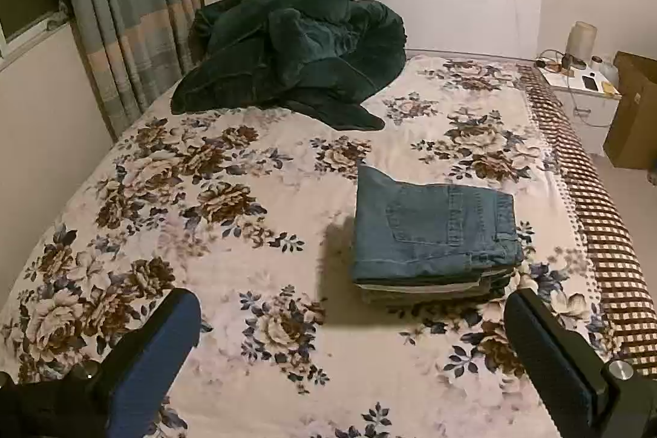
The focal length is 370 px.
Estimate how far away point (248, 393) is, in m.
0.64
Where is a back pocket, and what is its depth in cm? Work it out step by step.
Pixel: (423, 215)
Edge pixels: (386, 215), (463, 215)
Apparent span = 463 - 386 = 77 px
Real span ≈ 15.0 cm
Depth = focal length · real span / apparent span = 370 · 15.0 / 77 = 72.1 cm
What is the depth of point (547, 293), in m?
0.77
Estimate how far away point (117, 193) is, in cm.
105.7
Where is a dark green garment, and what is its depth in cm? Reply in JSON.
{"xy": [311, 51], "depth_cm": 132.8}
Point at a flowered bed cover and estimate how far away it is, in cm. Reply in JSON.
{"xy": [318, 408], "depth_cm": 62.0}
